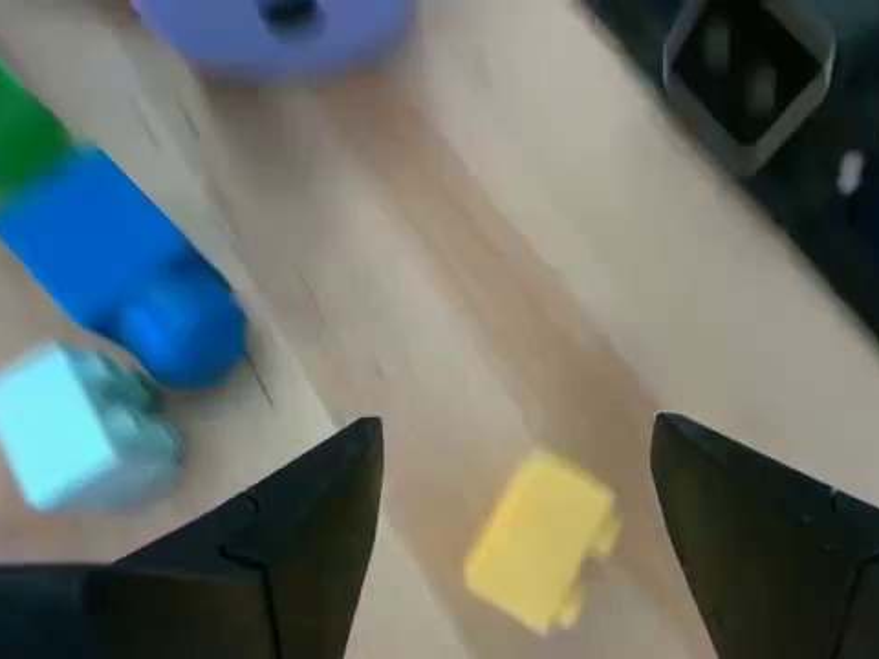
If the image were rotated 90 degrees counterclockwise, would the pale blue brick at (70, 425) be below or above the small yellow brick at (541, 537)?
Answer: below
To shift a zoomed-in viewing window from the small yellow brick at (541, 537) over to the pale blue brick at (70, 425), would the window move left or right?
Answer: left
